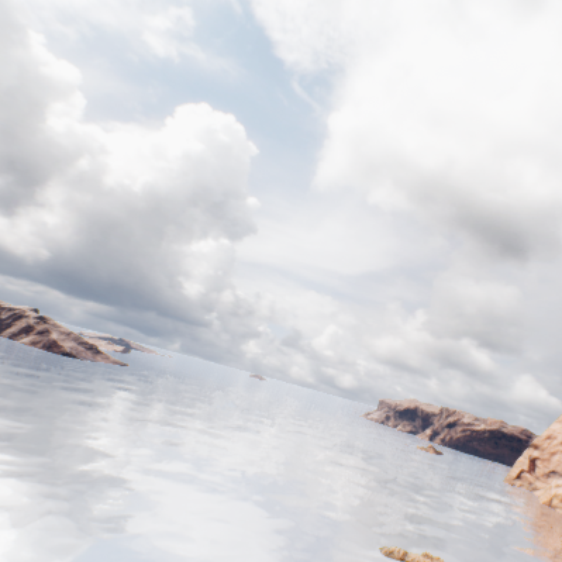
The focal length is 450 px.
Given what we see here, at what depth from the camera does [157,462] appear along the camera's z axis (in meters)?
48.0

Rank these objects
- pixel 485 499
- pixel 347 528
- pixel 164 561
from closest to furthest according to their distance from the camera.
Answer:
pixel 164 561
pixel 347 528
pixel 485 499

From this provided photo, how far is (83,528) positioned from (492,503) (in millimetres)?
68212

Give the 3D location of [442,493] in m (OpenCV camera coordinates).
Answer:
(26.77, 34.96, 69.65)

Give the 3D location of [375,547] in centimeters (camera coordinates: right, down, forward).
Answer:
(832, 2303, 3727)

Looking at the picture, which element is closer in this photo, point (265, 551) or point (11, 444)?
point (265, 551)

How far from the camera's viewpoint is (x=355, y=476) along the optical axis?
66.0m

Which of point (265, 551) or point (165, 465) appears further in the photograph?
point (165, 465)

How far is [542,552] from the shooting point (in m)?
48.1

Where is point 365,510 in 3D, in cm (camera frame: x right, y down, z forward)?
(967, 2567, 4839)

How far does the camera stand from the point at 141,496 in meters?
36.9

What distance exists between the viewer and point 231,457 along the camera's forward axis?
59.1 metres

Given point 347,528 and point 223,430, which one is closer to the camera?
point 347,528

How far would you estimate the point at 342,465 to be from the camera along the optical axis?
2861 inches

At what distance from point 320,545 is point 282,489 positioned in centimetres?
1461

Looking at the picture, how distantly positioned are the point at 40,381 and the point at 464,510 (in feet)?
234

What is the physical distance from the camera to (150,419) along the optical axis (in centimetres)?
7176

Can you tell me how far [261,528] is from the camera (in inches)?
1406

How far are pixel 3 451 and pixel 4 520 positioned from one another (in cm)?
1408

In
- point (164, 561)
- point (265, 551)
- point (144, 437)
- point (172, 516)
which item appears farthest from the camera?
point (144, 437)

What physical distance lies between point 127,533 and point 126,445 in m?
23.4

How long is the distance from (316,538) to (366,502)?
732 inches

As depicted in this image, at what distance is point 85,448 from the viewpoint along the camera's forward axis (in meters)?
46.9
